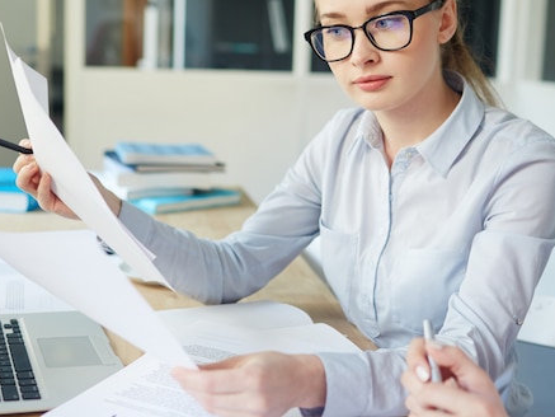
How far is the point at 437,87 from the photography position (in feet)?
4.72

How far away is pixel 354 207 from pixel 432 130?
18 centimetres

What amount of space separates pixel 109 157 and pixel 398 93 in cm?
127

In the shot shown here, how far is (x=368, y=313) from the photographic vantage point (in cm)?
141

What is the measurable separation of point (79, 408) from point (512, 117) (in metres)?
0.81

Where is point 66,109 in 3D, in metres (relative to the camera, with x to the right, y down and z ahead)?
(-0.96, -0.45, 3.98)

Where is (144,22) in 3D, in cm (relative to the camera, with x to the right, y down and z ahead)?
(-61, -85, 400)

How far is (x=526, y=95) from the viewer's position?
4.12 metres

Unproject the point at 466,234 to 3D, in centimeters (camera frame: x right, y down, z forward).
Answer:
(28, 4, 131)

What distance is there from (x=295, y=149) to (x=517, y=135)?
2792 millimetres

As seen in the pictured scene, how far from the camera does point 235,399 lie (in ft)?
2.87

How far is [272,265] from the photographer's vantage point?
1534 mm

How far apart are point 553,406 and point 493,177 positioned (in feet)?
3.46

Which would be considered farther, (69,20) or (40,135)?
(69,20)

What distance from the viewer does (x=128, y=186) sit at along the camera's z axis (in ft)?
7.49

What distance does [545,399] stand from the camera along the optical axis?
2.11 meters

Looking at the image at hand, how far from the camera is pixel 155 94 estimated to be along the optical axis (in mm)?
3992

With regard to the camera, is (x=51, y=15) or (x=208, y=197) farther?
(x=51, y=15)

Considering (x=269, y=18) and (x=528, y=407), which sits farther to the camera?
(x=269, y=18)

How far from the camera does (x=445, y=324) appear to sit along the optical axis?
1.17 metres

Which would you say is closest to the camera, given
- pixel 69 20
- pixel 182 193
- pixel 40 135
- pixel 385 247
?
pixel 40 135

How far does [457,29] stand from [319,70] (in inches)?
104

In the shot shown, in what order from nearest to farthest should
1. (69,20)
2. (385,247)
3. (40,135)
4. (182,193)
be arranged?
(40,135), (385,247), (182,193), (69,20)
